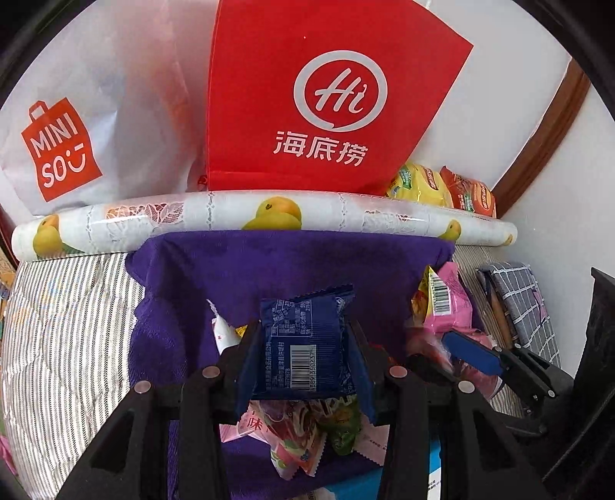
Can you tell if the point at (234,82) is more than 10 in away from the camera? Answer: No
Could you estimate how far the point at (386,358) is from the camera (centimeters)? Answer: ~8.8 cm
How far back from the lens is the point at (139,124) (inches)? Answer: ~5.2 in
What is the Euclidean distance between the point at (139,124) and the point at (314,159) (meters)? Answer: ~0.174 m
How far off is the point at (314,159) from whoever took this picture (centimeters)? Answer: ~22.6 cm
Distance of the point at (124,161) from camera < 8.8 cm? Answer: No
